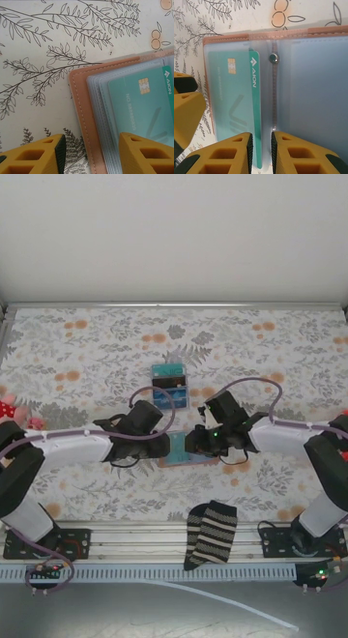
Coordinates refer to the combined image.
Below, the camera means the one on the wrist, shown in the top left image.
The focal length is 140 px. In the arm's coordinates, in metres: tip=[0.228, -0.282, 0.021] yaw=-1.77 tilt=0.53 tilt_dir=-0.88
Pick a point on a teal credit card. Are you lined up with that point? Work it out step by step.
Teal credit card: at (143, 108)
Going straight down, the gripper lands at: (86, 134)
Gap right in the picture ≈ 0.042 m
Gap up in the picture ≈ 0.017 m
Picture right, in the arm's axes = (cos(yaw), sin(yaw)) = (cos(-1.77), sin(-1.77)) = (-0.198, -0.980)
Picture up, in the arm's axes = (-sin(yaw), cos(yaw)) = (0.980, -0.198)
Move = gap right · picture right + gap up · picture up = 0.042 · (-0.198, -0.980) + 0.017 · (0.980, -0.198) = (0.008, -0.045) m
Target = tip + move = (0.228, -0.282) + (0.008, -0.045) = (0.236, -0.327) m
Length of the move = √(0.008² + (-0.045)²) = 0.046 m
Lined up (within 0.02 m)? 0.046 ≥ 0.02, so no
